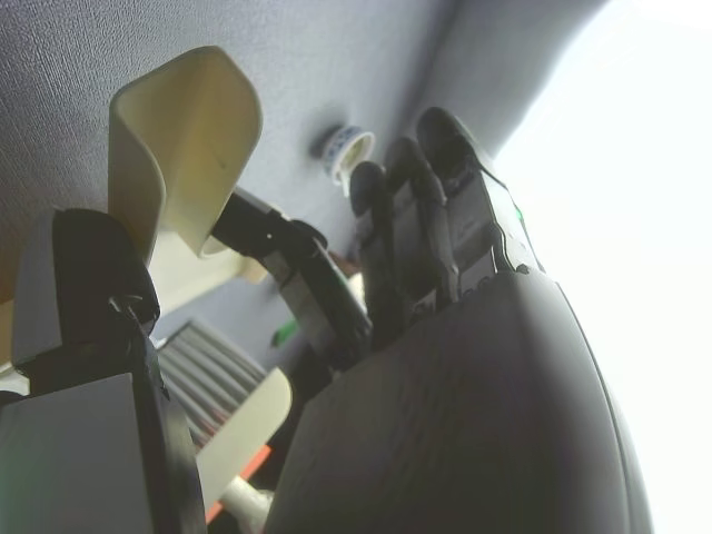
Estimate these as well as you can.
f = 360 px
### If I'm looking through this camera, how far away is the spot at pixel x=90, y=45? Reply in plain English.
The spot at pixel x=90, y=45 has a depth from the camera of 0.103 meters.

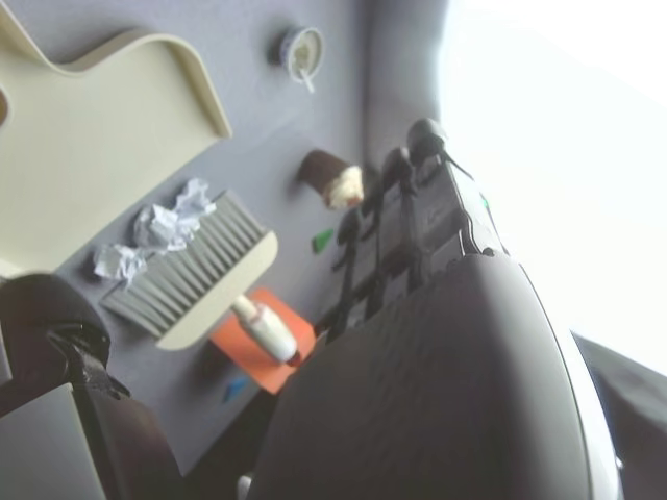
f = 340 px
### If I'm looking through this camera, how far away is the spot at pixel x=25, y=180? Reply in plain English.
The spot at pixel x=25, y=180 has a depth from the camera of 0.194 meters.

